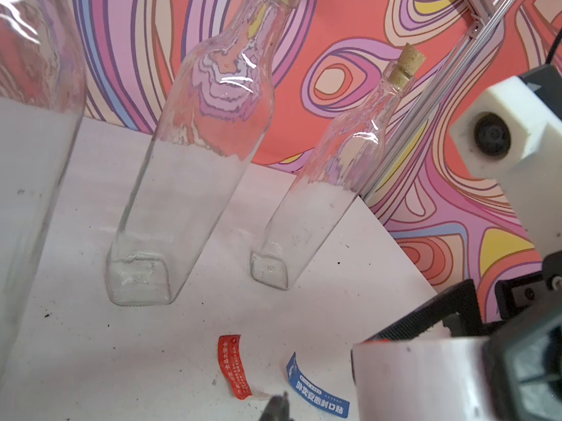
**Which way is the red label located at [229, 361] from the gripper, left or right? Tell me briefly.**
My answer: left.

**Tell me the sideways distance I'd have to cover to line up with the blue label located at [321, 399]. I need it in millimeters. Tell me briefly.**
Around 6 millimetres to the left.

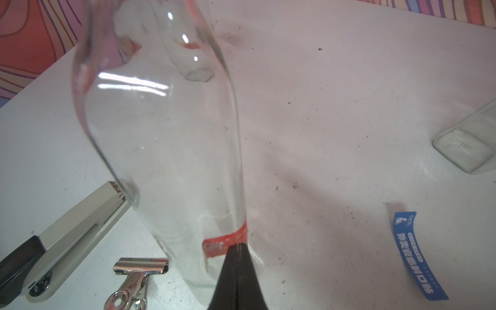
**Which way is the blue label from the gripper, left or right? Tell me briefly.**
My answer: right.

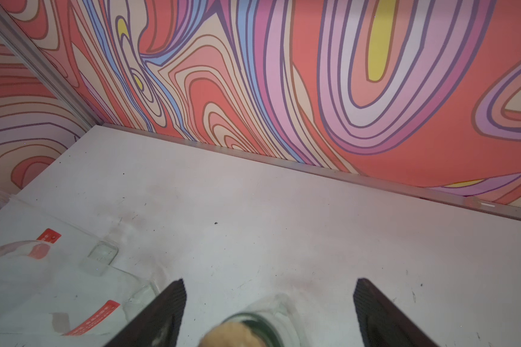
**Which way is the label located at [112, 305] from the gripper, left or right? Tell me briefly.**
My answer: left.

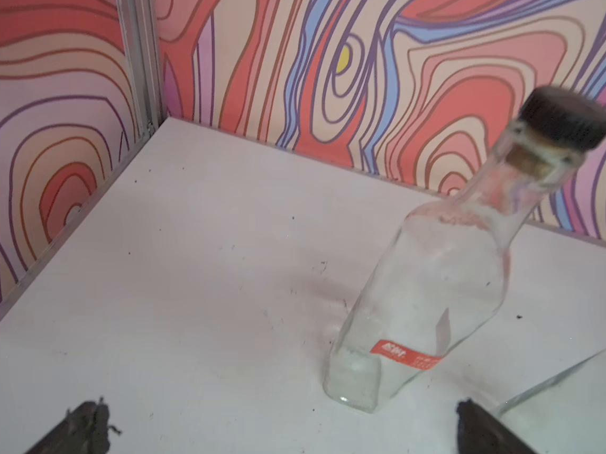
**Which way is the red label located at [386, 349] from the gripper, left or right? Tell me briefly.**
My answer: right.

